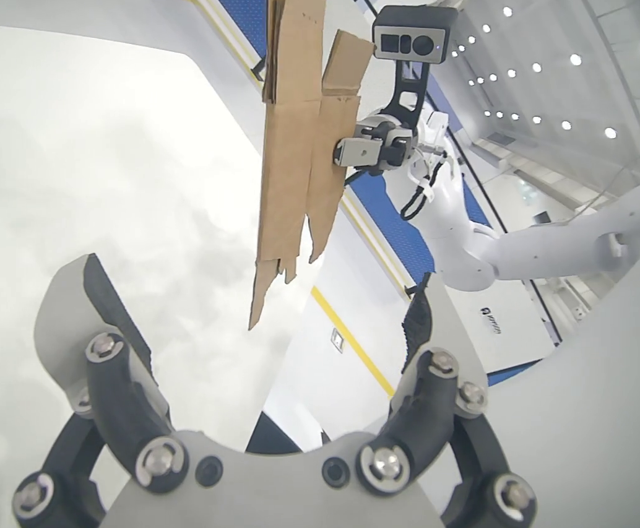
Input: Which one is closer to the lens, the spot at pixel (236, 88) or the spot at pixel (583, 401), in this image? Use a full sentence.
Output: In this photo, of the spot at pixel (236, 88) and the spot at pixel (583, 401), the one closer to the camera is the spot at pixel (583, 401).
Input: Judge whether the carton at (293, 148) lies more than 42 centimetres away from the camera. Write 1 for yes and 0 for no.
Output: 0
Input: how far away is the spot at pixel (475, 329) from the camera in this shot
Round it. Use a full sentence.
Output: From the lens, the spot at pixel (475, 329) is about 350 centimetres away.
Input: Say the depth of the spot at pixel (82, 143). Round it. Use a full sentence.
Output: The camera is separated from the spot at pixel (82, 143) by 32 centimetres.
Input: What's the camera depth reading for the spot at pixel (72, 143)? Round it. Use a full sentence.
Output: The range from the camera to the spot at pixel (72, 143) is 31 centimetres.
Input: From the camera's point of view, which is nearer: the spot at pixel (569, 351) or the spot at pixel (117, 348)? Use a full sentence.
Output: Looking at the spot at pixel (569, 351) and the spot at pixel (117, 348), the camera sits closer to the spot at pixel (117, 348).
